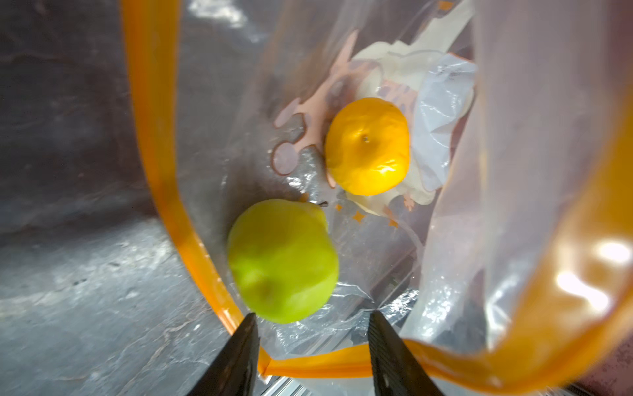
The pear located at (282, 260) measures 65 mm across.
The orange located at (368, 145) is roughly 70 mm across.
